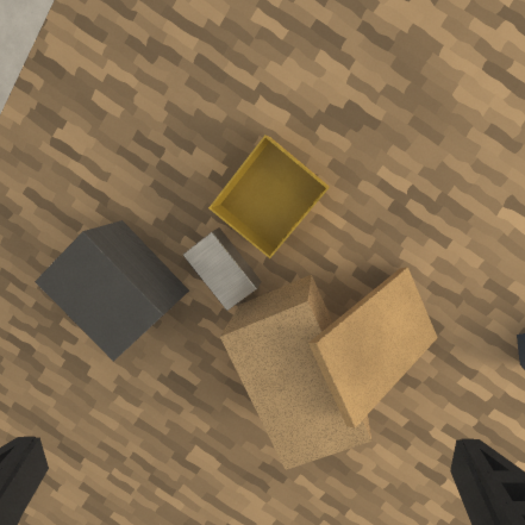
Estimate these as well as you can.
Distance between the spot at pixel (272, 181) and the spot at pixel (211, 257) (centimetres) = 9.4
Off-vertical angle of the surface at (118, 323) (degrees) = 90
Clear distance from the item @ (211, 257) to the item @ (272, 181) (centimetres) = 1.8
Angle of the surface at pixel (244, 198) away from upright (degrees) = 90
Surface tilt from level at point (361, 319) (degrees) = 47
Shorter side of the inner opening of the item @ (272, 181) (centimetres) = 6.9
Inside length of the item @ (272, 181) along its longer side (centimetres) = 8.0
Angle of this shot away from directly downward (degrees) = 15
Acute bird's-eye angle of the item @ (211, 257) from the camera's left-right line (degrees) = 52
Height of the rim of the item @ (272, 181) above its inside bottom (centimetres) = 3.8
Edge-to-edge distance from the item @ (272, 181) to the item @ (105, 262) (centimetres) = 8.6
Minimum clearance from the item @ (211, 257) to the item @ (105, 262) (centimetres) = 3.0
